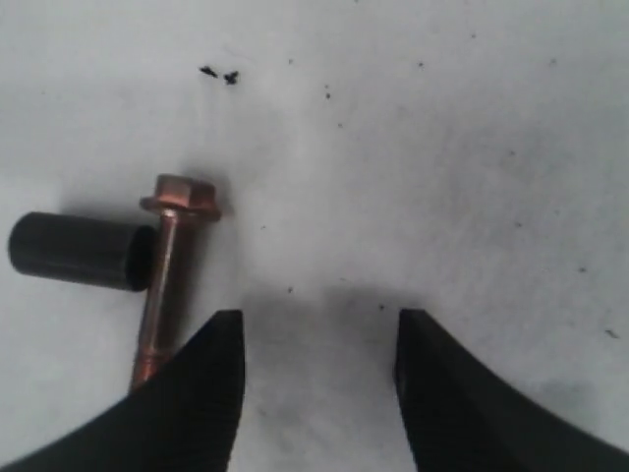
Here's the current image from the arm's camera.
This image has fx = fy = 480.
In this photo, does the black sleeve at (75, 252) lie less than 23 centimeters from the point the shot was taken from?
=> Yes.
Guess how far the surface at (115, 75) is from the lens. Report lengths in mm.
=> Approximately 133 millimeters.
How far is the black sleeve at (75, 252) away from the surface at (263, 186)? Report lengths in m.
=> Approximately 0.049 meters.
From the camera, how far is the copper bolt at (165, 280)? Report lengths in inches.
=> Approximately 4.7 inches.
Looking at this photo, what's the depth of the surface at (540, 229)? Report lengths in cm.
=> Approximately 11.7 centimeters.
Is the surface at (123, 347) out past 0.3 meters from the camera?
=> No.
